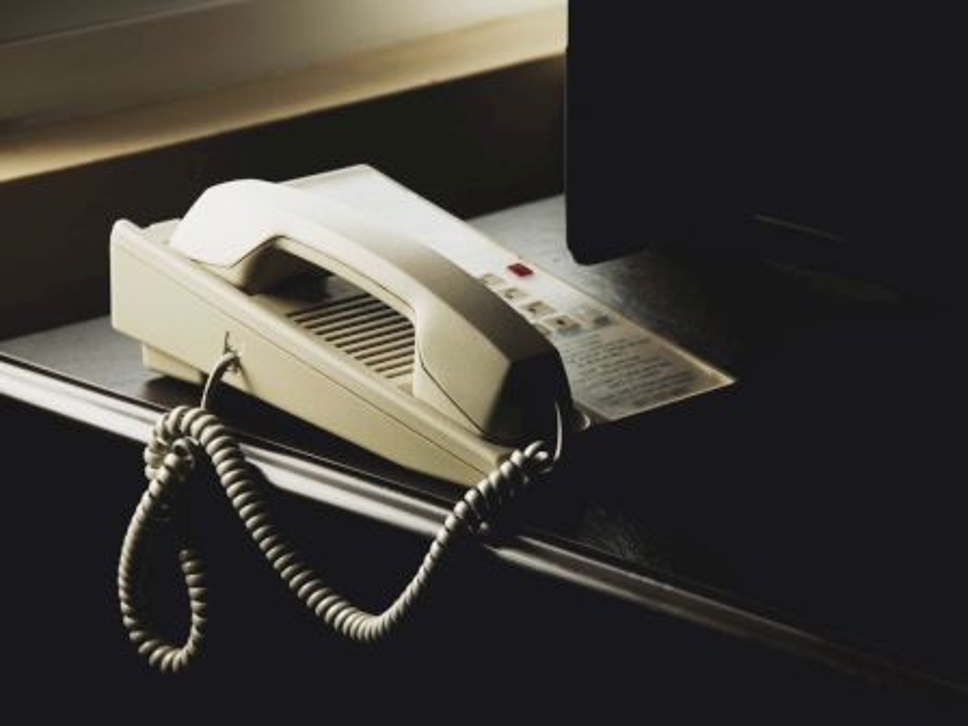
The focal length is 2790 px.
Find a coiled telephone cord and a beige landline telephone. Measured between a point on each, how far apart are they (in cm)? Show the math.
Coiled telephone cord: pixel (269, 539), depth: about 112.8 cm
Beige landline telephone: pixel (361, 361), depth: about 115.1 cm
Offset across the image: about 8.0 cm
Depth offset = 115.1 - 112.8 = 2.3 cm
Total distance = sqrt(offset across the image^2 + depth offset^2) = sqrt(8.0^2 + 2.3^2) = 8.3 cm
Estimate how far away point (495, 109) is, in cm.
150.5
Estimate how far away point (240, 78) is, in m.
1.496
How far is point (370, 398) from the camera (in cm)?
112.9
